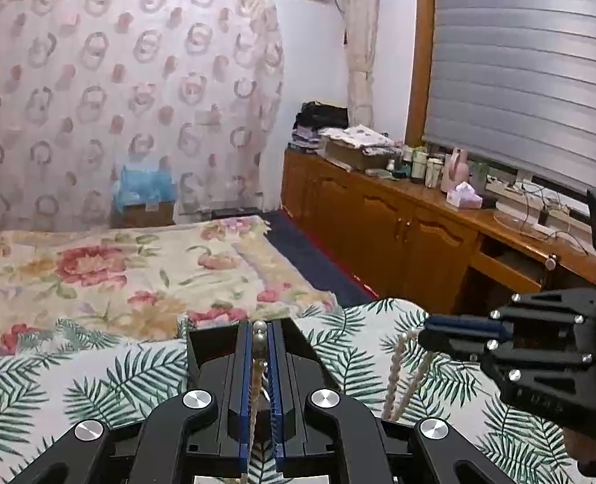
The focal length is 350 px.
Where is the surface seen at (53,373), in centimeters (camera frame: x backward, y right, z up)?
(-31.2, -28.0, -15.5)

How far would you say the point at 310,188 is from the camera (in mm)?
2218

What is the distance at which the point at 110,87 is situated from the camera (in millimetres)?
1649

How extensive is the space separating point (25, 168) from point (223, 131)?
1.26 meters

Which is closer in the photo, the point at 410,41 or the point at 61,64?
the point at 61,64

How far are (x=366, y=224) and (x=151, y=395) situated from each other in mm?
1599

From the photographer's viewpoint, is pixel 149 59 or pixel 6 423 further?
pixel 149 59

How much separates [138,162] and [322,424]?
2.15 m

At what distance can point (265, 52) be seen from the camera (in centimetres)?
203.3

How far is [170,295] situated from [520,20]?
6.739 feet

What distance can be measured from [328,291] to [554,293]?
959mm

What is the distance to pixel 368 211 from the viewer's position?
1804 millimetres

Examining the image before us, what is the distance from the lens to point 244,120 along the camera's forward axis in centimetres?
214.3

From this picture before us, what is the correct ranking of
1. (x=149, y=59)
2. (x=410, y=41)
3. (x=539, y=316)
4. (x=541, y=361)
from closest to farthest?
(x=541, y=361) → (x=539, y=316) → (x=149, y=59) → (x=410, y=41)

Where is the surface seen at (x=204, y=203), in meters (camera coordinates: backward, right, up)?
(-2.213, -0.609, 0.249)

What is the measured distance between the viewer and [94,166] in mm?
1768

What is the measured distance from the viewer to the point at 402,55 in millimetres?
1918

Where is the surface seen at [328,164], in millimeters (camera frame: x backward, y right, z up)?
(-2049, 186, 462)

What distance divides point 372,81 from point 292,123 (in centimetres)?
63.4

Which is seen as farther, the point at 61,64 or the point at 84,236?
the point at 61,64

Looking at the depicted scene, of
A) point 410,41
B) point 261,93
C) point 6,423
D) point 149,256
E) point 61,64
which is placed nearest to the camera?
point 6,423

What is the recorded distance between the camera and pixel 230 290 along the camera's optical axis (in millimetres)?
1064

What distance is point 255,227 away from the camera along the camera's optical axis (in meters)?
1.56
